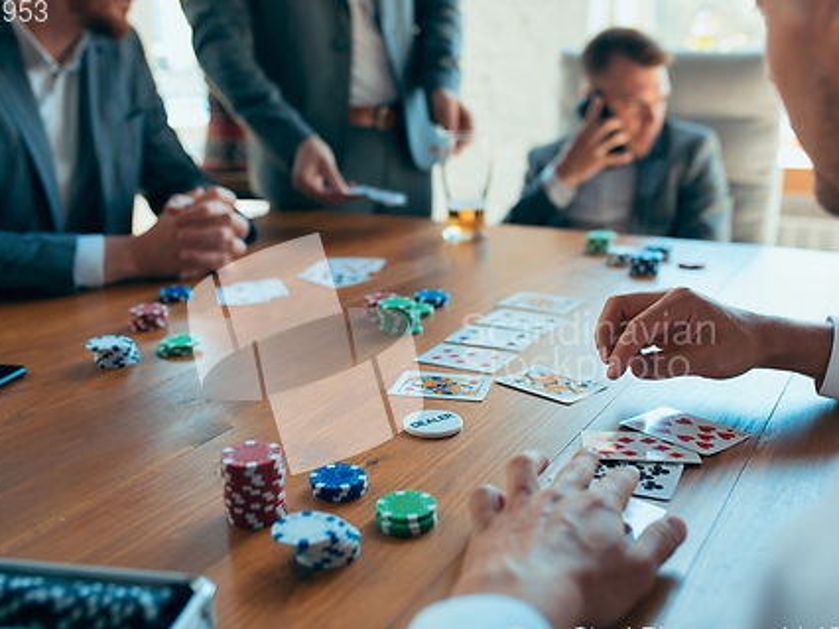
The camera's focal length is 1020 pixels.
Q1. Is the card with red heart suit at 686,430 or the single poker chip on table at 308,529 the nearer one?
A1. the single poker chip on table

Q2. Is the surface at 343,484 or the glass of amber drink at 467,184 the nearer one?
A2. the surface at 343,484

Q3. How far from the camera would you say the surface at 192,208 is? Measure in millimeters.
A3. 1067mm

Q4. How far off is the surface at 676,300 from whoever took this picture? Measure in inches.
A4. 28.3in

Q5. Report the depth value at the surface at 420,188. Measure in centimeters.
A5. 154.1cm

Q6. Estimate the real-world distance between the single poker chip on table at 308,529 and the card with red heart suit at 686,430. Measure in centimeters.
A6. 26.7cm

